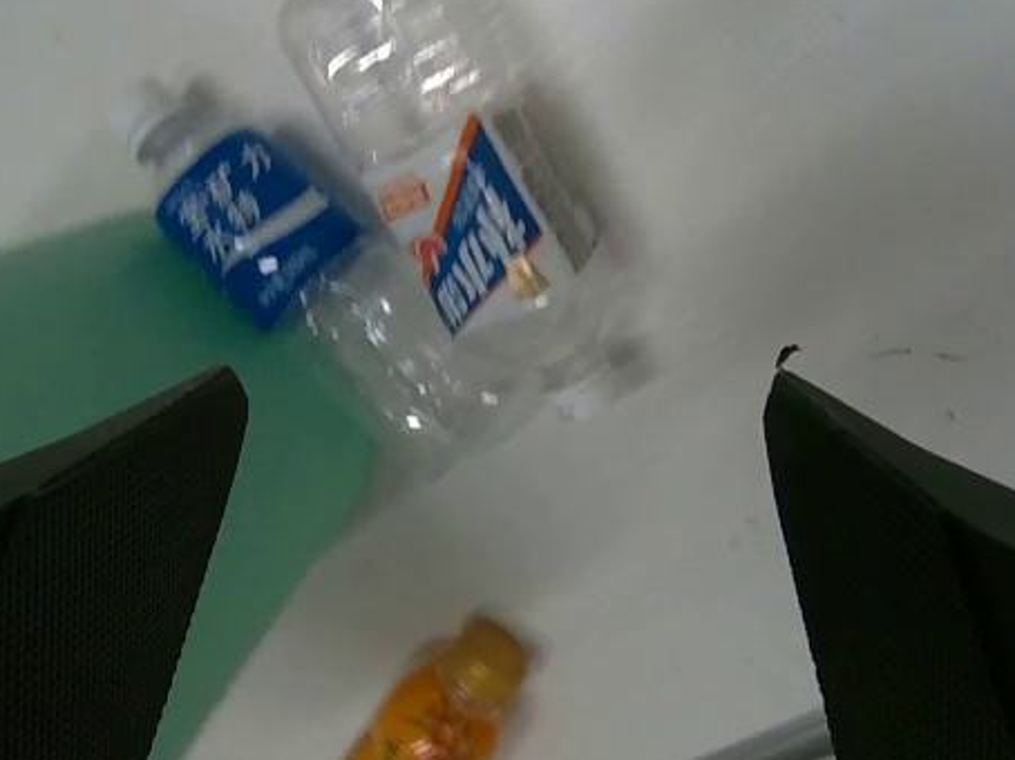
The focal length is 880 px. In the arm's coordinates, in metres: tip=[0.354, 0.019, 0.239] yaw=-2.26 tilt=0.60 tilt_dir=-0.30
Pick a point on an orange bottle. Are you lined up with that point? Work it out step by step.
Orange bottle: pixel (432, 741)
Spot straight below the gripper: (666, 150)
Offset right in the image ≈ -0.093 m
Offset up in the image ≈ -0.285 m
Image right, in the arm's axes = (cos(yaw), sin(yaw)) = (cos(-2.26), sin(-2.26)) = (-0.636, -0.772)
Image up, in the arm's axes = (-sin(yaw), cos(yaw)) = (0.772, -0.636)
Move = offset right × image right + offset up × image up = -0.093 × (-0.636, -0.772) + (-0.285) × (0.772, -0.636) = (-0.161, 0.253) m
Target = tip + move = (0.354, 0.019) + (-0.161, 0.253) = (0.193, 0.272) m
Length of the move = √((-0.161)² + 0.253²) = 0.300 m
Lined up (within 0.02 m)? 0.300 ≥ 0.02, so no
